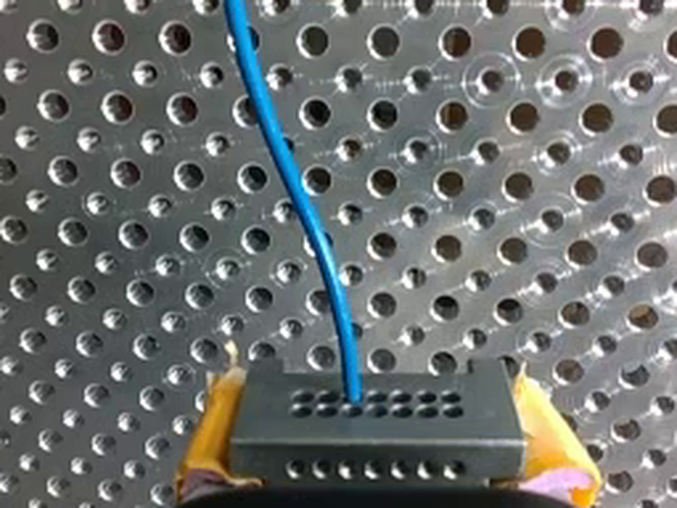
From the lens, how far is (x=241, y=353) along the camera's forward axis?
0.267 meters

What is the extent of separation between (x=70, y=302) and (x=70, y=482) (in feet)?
0.243

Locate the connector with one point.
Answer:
[379,422]

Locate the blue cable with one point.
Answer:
(297,189)

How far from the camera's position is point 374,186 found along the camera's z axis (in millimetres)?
243

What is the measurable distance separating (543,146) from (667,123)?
35mm

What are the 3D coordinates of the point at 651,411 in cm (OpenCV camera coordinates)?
(10.1, 5.0, 25.1)

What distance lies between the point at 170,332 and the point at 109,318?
2.2 cm

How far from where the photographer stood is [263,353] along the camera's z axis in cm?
26.9

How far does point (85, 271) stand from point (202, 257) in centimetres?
4.0

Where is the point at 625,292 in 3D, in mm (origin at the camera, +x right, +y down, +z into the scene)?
(87, 12, 239)

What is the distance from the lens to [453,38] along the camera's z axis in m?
0.226

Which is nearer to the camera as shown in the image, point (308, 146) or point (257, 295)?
point (308, 146)

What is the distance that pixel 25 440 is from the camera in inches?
11.50

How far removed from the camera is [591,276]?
0.239 metres

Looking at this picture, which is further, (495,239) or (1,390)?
(1,390)

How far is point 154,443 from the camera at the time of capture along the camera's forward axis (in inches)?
11.34

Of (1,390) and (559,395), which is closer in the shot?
(559,395)

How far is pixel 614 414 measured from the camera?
0.253 metres
